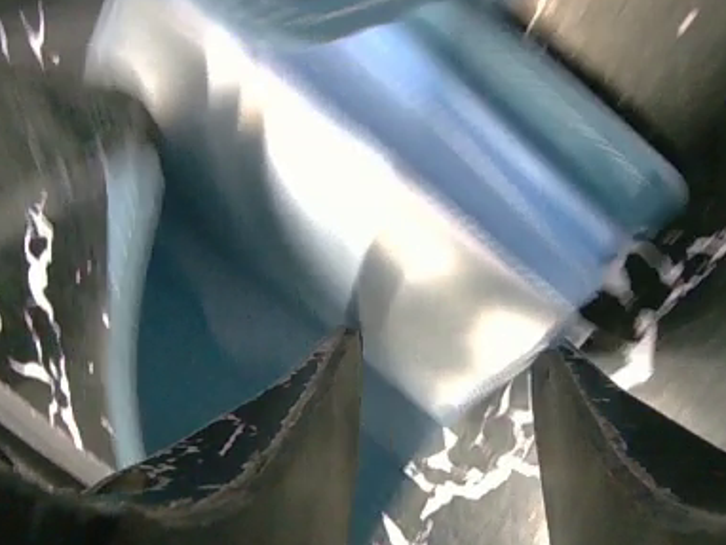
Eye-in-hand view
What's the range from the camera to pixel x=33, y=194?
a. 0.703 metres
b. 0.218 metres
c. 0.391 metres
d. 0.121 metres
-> d.
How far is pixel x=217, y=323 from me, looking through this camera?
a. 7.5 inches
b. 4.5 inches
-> a.
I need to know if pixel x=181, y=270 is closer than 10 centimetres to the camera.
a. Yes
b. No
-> b.
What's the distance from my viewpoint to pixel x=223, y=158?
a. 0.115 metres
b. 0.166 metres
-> b.
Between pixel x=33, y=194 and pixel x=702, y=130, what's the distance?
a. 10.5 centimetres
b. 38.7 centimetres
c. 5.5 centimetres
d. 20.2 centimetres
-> a.
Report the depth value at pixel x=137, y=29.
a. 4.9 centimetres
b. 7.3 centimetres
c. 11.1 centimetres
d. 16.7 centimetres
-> d.
